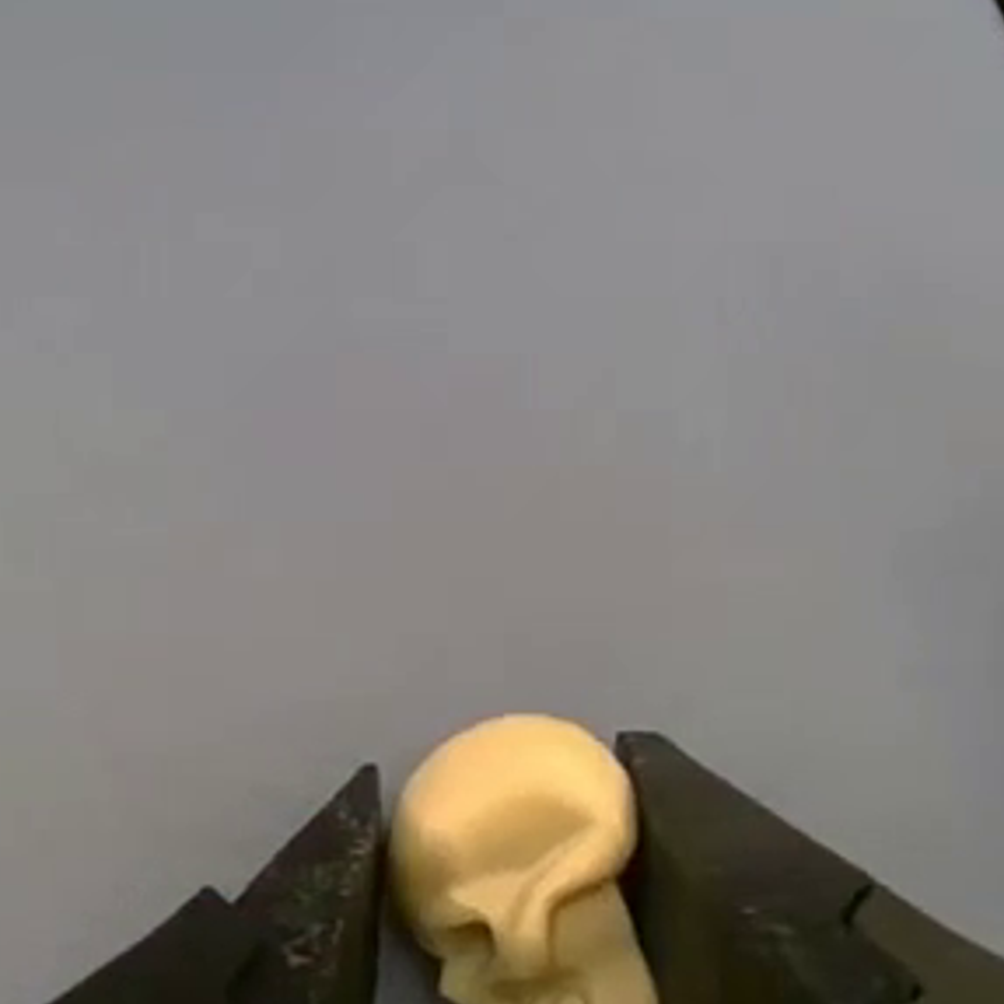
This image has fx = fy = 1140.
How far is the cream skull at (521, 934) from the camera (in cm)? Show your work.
True size ≈ 1.8 cm
Edge pixels: (425, 946), (627, 923)
Size in pixels = sqrt((627 - 425)^2 + (946 - 923)^2) = 203 px
Depth = focal length * true size / size in pixels = 1140 * 1.8 / 203 = 10.1 cm
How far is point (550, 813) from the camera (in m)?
0.093
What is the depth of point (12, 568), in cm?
12.8
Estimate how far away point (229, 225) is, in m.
0.155
